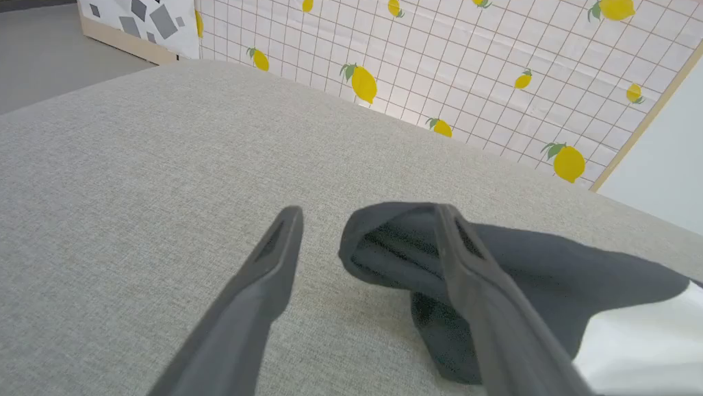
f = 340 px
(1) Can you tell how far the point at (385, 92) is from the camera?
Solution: 91.1cm.
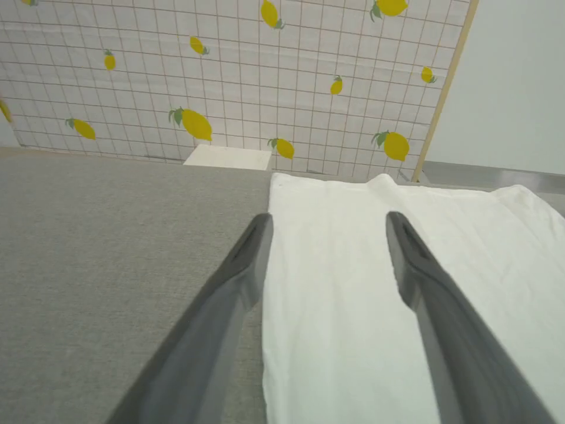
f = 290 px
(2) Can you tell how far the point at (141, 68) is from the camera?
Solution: 75.1cm.
